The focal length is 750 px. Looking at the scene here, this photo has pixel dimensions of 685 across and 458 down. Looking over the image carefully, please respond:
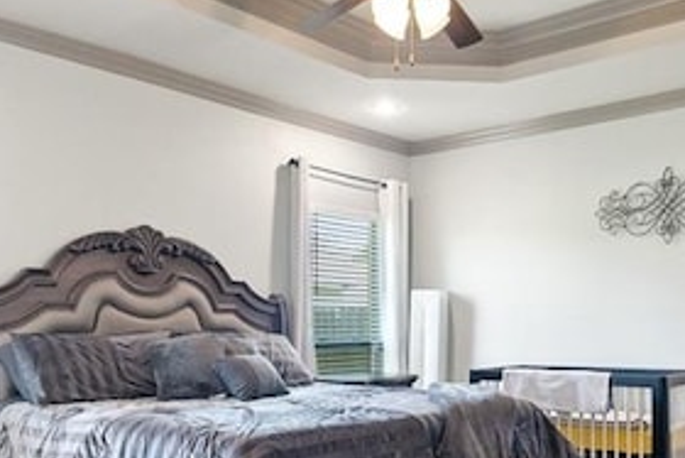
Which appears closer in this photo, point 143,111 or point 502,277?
point 143,111

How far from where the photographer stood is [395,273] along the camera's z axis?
5965 mm

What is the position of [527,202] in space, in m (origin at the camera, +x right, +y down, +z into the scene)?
(1.41, -0.19, 5.63)

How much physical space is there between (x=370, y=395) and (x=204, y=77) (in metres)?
2.44

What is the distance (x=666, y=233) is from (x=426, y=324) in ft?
6.42

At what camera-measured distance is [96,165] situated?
4458 mm

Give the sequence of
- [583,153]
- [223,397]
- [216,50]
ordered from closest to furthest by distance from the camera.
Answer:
[223,397], [216,50], [583,153]

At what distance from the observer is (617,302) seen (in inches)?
196

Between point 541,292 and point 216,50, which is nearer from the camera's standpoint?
point 216,50

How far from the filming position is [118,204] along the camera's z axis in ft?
14.8

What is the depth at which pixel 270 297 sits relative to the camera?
5.16 metres

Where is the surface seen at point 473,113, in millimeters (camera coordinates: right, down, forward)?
(968, -811, 5508)

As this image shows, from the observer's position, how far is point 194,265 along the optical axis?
478cm

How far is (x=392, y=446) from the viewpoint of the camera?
2.73 metres

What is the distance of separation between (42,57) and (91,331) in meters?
1.46

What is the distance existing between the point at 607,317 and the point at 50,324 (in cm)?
350

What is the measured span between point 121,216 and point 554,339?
3.04 meters

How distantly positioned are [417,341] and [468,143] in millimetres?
1637

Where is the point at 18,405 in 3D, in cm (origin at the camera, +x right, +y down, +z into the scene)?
(-146, 82, 351)

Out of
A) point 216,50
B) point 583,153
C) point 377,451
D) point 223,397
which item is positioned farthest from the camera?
point 583,153

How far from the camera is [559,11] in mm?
4321

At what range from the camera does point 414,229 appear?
6.36 m

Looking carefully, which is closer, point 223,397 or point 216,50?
point 223,397
